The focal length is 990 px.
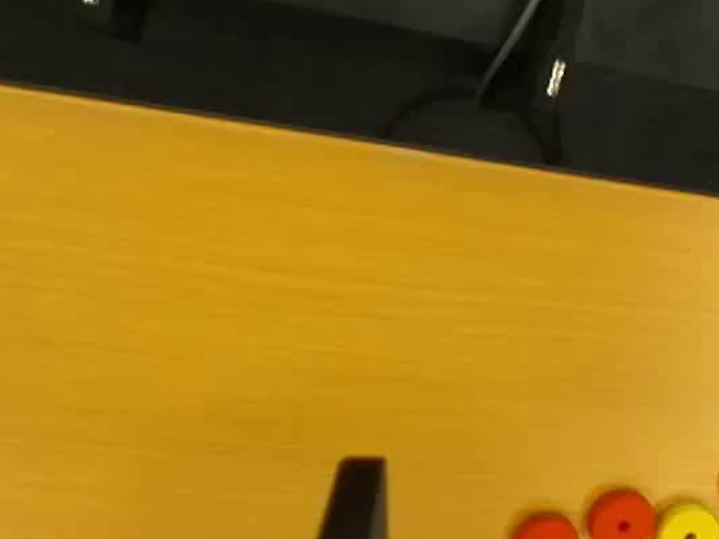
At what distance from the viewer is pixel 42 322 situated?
0.484m

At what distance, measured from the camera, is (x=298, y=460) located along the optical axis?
0.510m

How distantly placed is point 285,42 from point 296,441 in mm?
994

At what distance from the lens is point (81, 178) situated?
0.469 m

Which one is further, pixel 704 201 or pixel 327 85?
pixel 327 85

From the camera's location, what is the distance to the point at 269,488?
1.684 ft

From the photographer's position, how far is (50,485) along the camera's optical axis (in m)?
0.505

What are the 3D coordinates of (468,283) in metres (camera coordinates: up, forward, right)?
(-0.007, 0.491, 0.055)

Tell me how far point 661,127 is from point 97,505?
1226mm

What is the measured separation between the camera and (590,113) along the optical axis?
1.508m

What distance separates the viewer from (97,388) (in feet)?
1.621

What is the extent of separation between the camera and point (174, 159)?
0.468 m

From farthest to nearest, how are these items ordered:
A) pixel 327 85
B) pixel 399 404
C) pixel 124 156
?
pixel 327 85
pixel 399 404
pixel 124 156

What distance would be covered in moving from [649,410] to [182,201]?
263 mm

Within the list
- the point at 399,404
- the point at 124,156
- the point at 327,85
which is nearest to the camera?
the point at 124,156

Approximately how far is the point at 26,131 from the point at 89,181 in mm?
33

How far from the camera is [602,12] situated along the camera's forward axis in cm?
56.6

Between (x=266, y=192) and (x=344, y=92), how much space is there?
0.987 meters

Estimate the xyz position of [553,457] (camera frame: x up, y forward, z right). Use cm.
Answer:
(-10.1, 51.9, 10.5)

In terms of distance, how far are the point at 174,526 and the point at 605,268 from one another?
0.258m

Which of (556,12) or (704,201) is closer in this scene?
(704,201)

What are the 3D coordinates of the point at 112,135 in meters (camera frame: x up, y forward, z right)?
(0.059, 0.465, -0.109)
